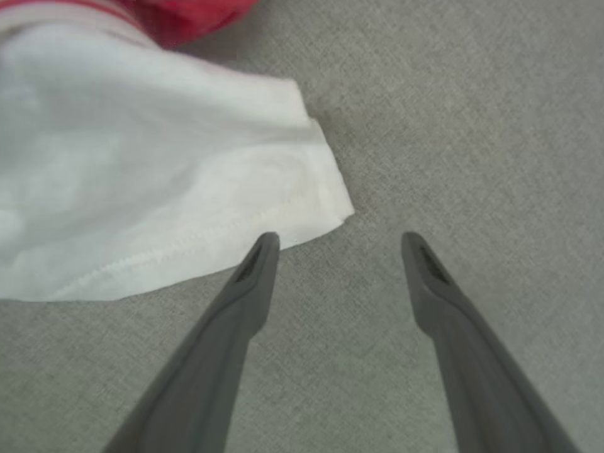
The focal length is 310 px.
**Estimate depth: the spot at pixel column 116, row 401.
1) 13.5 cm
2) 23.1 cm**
1

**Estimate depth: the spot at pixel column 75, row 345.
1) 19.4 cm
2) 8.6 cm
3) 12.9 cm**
3

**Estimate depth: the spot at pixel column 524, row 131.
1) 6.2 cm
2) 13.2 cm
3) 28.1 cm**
2

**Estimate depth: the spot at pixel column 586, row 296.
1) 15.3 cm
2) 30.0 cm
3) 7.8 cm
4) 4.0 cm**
1

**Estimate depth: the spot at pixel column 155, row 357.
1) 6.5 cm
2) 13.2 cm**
2

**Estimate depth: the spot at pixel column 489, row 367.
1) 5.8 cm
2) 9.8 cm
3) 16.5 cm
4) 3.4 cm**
1

